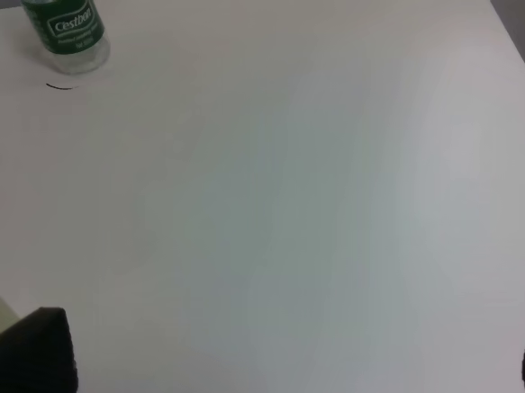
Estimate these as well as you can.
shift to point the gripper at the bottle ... 17.1 centimetres left, then 4.2 centimetres up
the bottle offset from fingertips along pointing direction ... 38.3 centimetres
